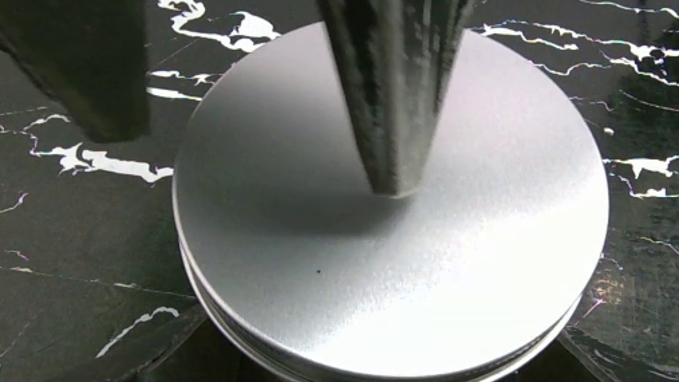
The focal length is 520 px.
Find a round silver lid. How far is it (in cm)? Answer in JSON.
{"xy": [356, 287], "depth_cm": 8.7}
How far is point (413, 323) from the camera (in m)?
0.085
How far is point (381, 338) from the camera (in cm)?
8.4
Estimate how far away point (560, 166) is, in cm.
10.0
